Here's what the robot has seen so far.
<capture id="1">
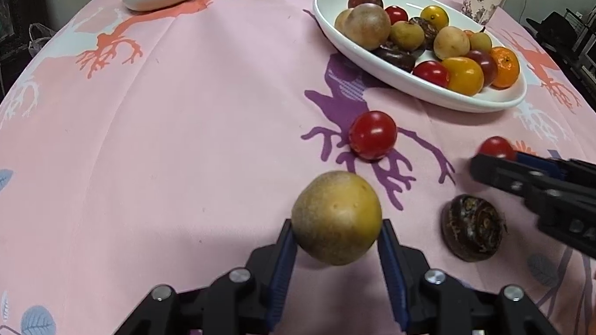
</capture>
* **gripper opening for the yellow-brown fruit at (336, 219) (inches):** 1.5
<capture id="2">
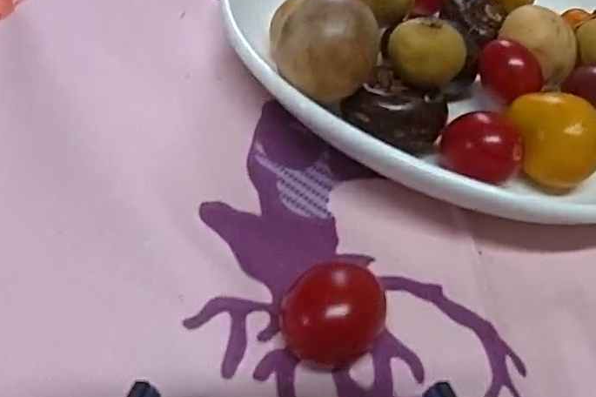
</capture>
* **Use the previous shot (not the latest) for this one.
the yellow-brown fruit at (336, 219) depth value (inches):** 4.0
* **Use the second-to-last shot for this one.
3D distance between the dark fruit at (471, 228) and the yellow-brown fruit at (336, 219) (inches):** 3.5
